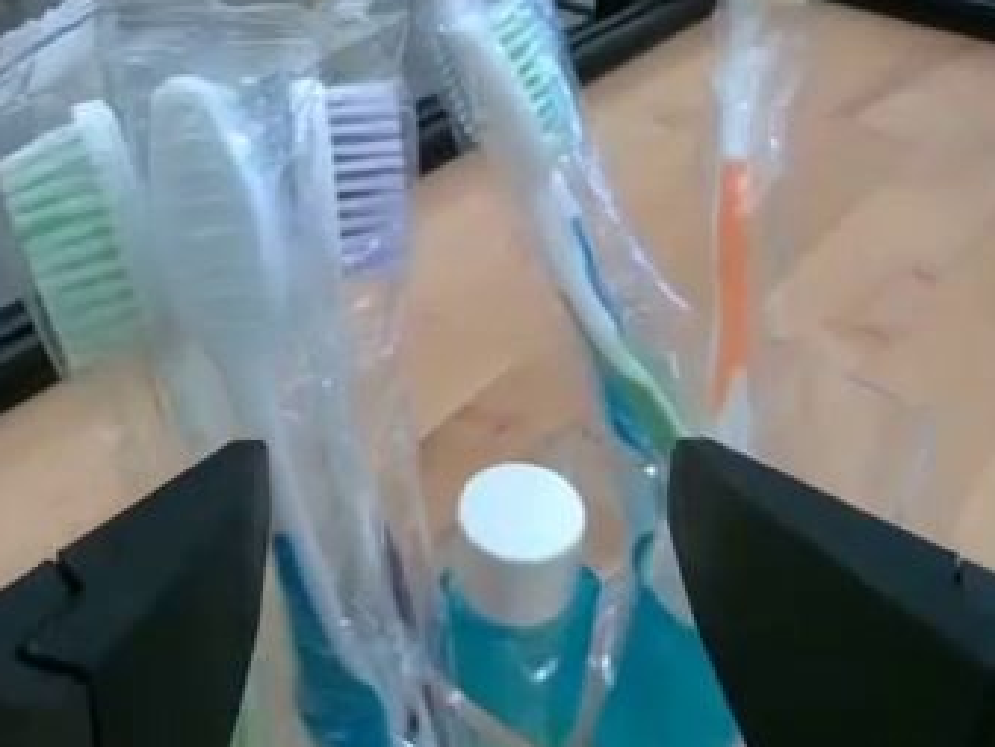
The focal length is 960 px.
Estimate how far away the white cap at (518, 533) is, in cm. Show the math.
Actual size ≈ 2.8 cm
Edge pixels: (510, 625), (525, 463)
Size in the image = √((525 − 510)² + (625 − 463)²) = 163 px
Distance = focal length × actual size / size in the image = 960 × 2.8 / 163 = 16.5 cm
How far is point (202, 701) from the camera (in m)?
0.082
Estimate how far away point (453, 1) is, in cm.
15.1
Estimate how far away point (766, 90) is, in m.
0.214
